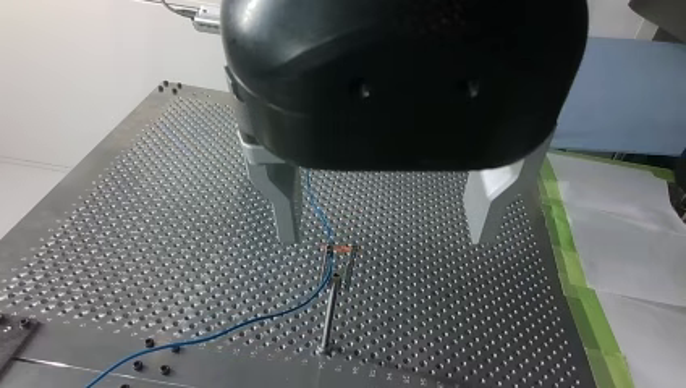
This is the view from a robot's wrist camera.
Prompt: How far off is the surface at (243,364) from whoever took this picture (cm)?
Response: It's roughly 56.0 centimetres from the lens.

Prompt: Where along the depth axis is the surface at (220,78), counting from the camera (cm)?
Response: Maybe 161.0 centimetres.

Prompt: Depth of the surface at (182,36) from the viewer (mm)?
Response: It's roughly 1525 millimetres from the lens.

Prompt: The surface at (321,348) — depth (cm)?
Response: 58.7 centimetres, roughly.

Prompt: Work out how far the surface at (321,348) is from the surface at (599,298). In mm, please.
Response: approx 426 millimetres

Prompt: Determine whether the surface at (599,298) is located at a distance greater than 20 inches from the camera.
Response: yes

